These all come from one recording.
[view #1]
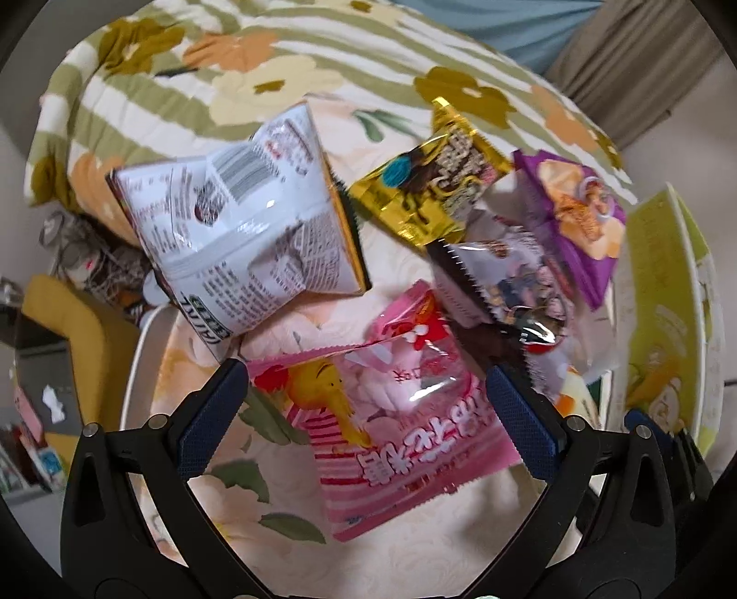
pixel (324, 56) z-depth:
0.499 m
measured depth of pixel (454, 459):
0.107 m
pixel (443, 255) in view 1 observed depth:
0.117 m
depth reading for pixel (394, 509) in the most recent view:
0.103 m
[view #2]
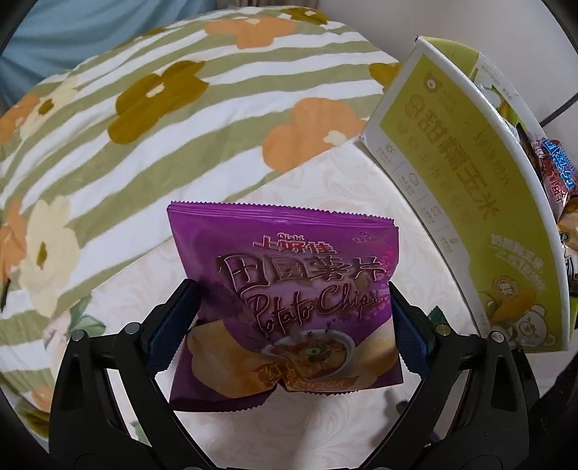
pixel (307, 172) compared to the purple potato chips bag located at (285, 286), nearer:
the purple potato chips bag located at (285, 286)
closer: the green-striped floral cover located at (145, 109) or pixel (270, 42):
the green-striped floral cover located at (145, 109)
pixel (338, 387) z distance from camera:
0.079 m
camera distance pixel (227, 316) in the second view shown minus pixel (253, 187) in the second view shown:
-0.283 m
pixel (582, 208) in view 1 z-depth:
0.166 m
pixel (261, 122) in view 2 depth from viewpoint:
0.407 m
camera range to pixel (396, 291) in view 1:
0.185 m
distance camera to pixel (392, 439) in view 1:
0.104 m
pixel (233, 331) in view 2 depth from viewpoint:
0.086 m
